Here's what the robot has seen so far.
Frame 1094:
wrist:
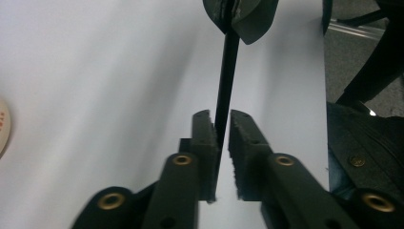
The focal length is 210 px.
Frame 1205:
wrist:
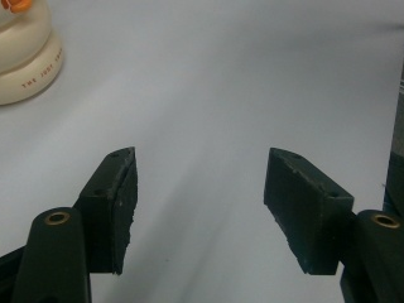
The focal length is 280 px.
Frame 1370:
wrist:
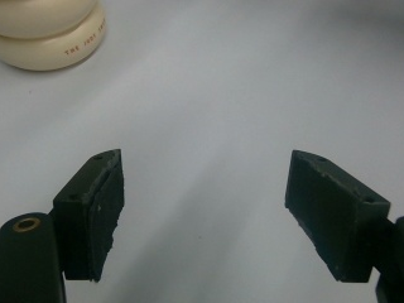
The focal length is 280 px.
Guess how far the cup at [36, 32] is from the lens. Roughly 18.8 centimetres
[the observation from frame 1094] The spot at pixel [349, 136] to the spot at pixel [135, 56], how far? Roughly 31.0 centimetres
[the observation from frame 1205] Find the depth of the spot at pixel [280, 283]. Roughly 17.9 centimetres
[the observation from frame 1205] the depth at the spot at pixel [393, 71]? Roughly 30.5 centimetres
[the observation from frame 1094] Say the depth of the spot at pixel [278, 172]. Roughly 6.7 centimetres
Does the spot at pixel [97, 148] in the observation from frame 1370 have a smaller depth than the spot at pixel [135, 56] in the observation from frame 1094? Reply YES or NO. YES
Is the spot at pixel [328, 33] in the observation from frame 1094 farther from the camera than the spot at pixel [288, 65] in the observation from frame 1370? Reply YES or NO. YES
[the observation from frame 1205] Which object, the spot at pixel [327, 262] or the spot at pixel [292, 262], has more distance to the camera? The spot at pixel [292, 262]
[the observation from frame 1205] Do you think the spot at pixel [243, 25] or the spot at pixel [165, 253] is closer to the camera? The spot at pixel [165, 253]
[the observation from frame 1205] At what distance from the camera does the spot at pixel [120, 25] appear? Roughly 29.1 centimetres
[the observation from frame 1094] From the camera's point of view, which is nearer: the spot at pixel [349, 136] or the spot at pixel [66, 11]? The spot at pixel [66, 11]
